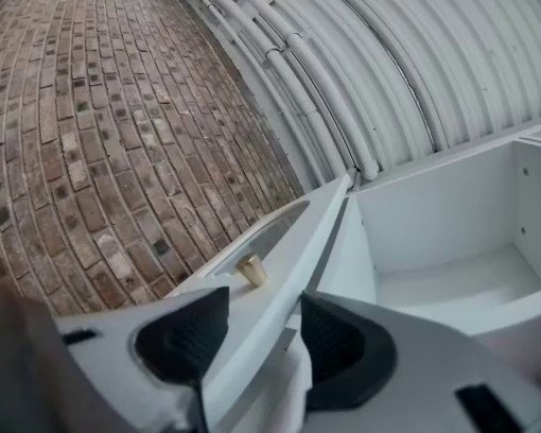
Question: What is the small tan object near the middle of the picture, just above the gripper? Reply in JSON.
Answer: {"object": "knob"}

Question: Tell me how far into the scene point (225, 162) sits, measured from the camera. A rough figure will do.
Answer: 63 cm

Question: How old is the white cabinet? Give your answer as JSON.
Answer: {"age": null, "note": "can't tell from the photo"}

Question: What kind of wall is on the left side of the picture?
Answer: A brick wall

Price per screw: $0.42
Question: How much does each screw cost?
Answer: Each screw costs $0.42.

